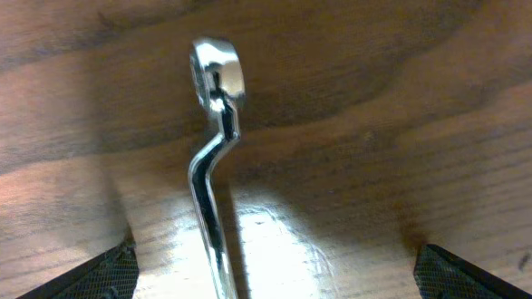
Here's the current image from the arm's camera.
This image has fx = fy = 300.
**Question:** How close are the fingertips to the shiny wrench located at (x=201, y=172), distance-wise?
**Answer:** approx. 39 millimeters

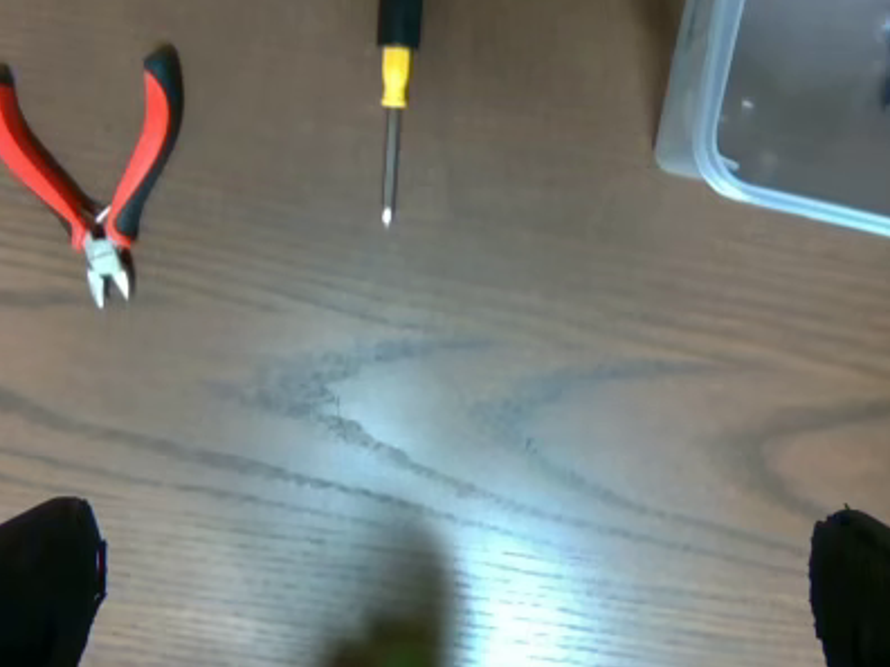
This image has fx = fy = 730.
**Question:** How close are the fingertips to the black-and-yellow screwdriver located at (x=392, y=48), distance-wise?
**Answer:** approx. 245 millimeters

